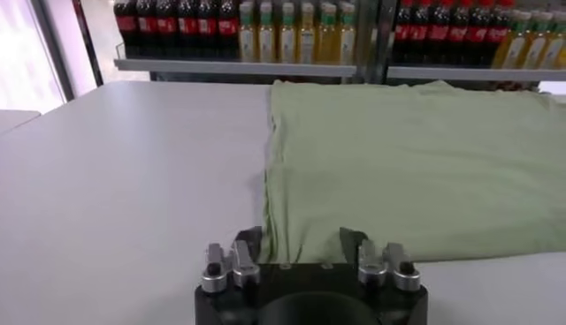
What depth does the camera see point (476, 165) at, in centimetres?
Depth: 34.8 centimetres.
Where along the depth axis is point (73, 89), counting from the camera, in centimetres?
180.3 centimetres or so.
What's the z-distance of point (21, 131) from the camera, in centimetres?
Maybe 38.1 centimetres.
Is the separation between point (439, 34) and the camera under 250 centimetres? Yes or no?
Yes
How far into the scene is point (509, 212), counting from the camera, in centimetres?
Roughly 26.7 centimetres.
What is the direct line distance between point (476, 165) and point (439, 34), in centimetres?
Around 91.0 centimetres, point to point.
